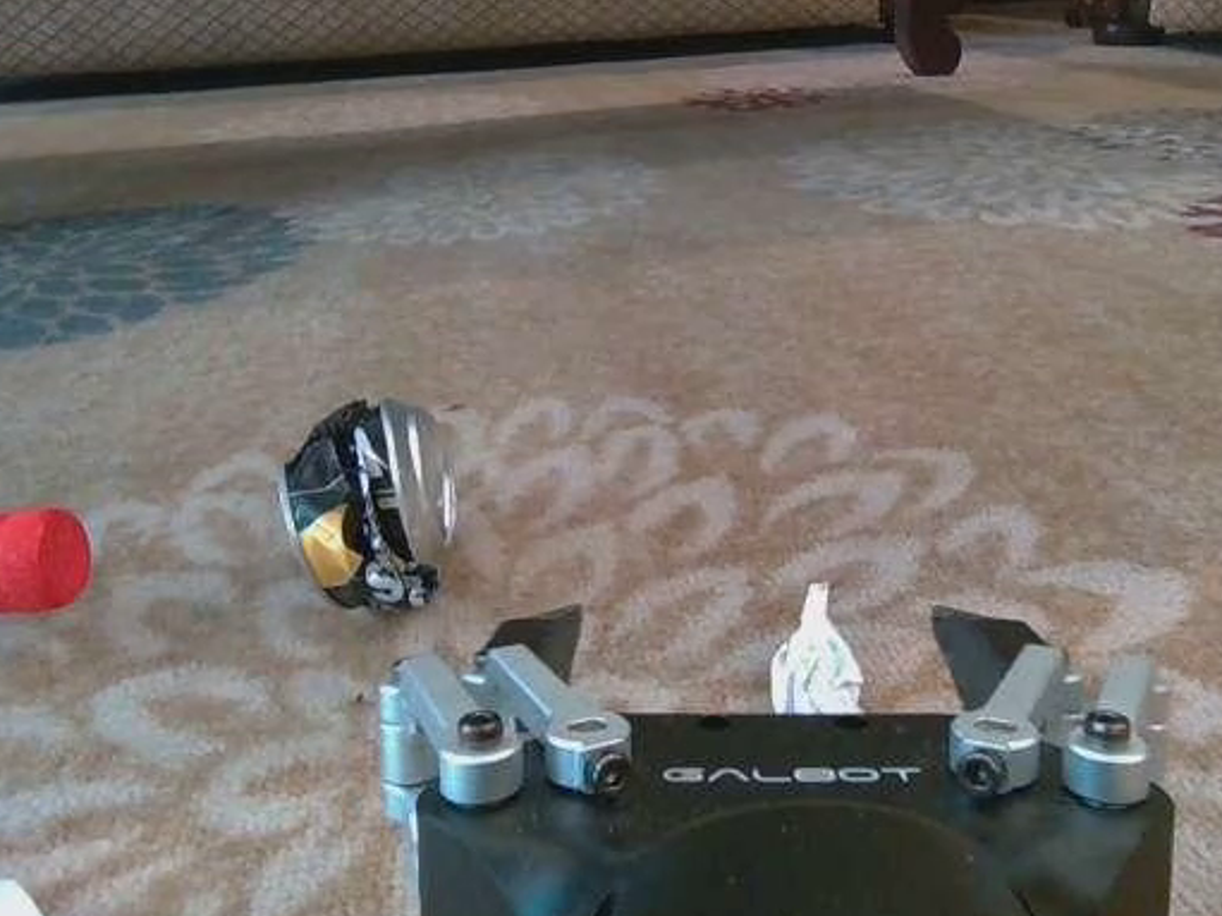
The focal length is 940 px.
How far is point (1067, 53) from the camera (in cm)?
162.0
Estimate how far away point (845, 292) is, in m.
0.571
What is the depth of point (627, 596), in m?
0.312
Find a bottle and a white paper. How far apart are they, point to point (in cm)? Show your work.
Bottle: pixel (25, 560), depth ~ 27.7 cm
White paper: pixel (816, 675), depth ~ 26.3 cm
Difference in the image plane ~ 23.6 cm
Depth difference = 27.7 - 26.3 = 1.4 cm
Distance = sqrt(difference in the image plane**2 + depth difference**2) = sqrt(23.6**2 + 1.4**2) = 23.6 cm
